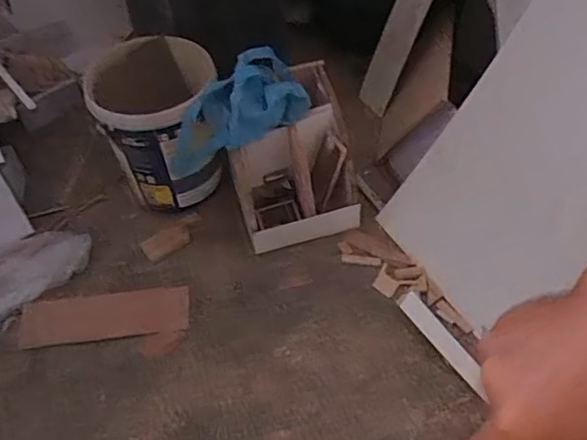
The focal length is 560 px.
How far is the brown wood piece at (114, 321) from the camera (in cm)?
134.4
